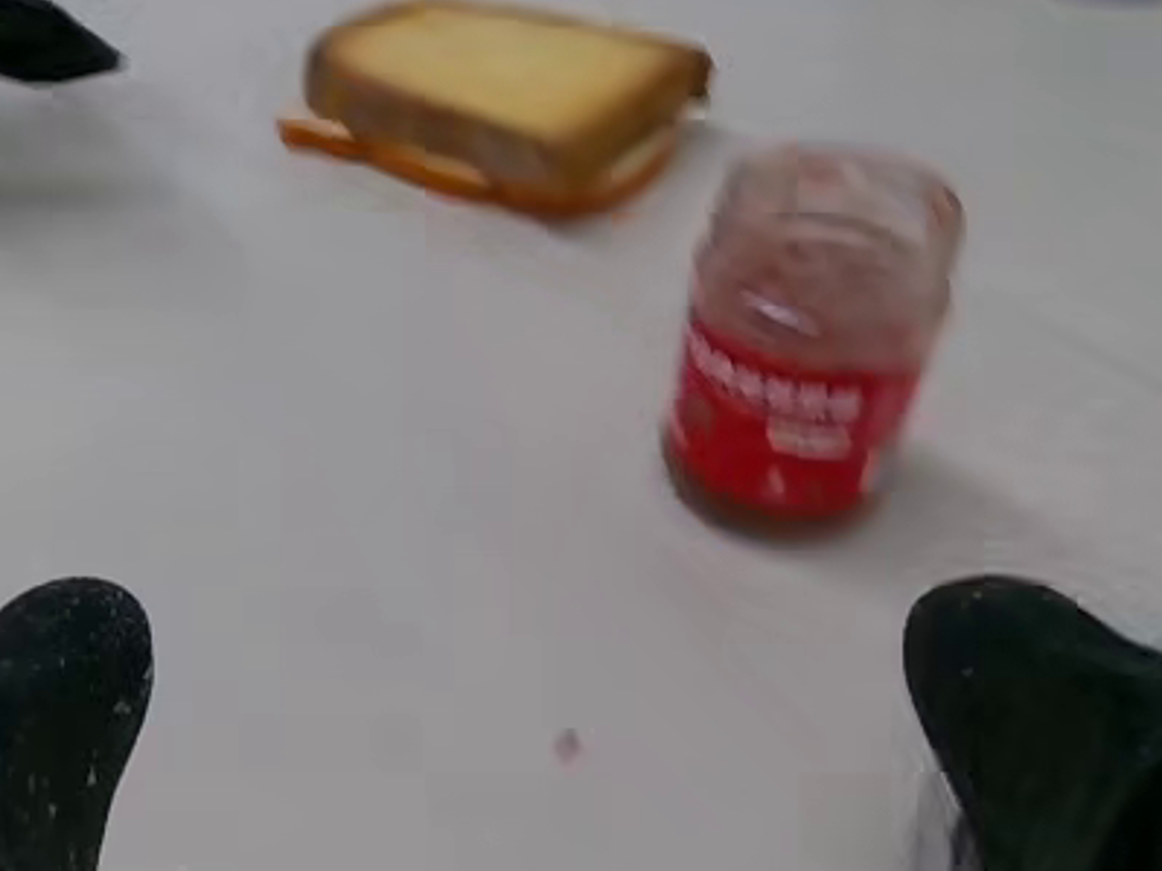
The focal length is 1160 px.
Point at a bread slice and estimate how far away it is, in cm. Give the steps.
Pixel: (537, 100)
Edge pixels: (313, 56), (660, 132)
Size in pixels = √((660 - 313)² + (132 - 56)²) = 355 px
True size ≈ 13.6 cm
Depth = focal length · true size / size in pixels = 1160 · 13.6 / 355 = 44.4 cm
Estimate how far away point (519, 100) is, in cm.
41.2
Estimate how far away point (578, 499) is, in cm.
30.0
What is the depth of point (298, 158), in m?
0.44
